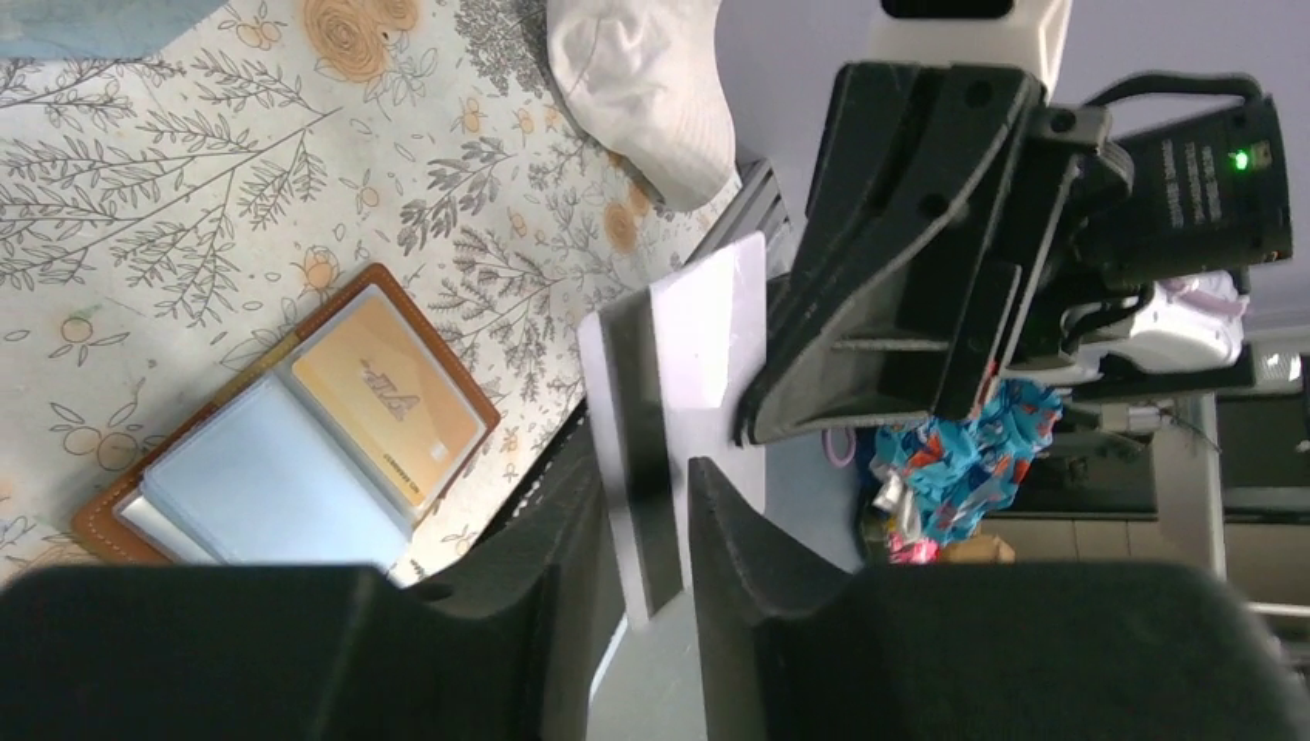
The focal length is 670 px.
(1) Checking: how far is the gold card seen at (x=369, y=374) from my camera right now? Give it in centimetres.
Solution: about 29.3 cm
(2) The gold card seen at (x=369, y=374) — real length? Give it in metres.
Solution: about 0.088 m
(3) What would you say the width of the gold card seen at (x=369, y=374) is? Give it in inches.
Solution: about 2.2 in
